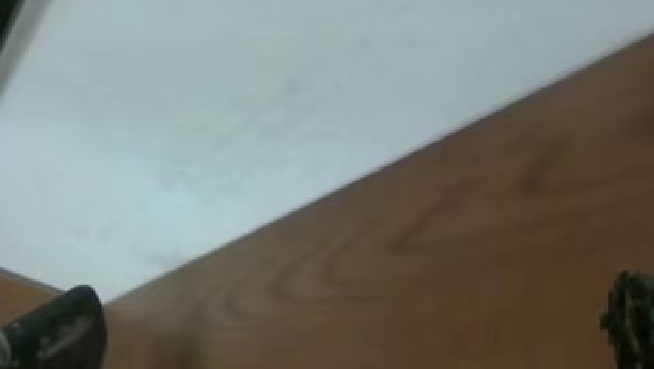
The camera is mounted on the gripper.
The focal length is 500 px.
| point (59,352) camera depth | 0.085 m |
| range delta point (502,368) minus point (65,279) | -0.698 m |
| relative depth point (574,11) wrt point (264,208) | -0.311 m |
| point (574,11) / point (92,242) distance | 0.799 m |
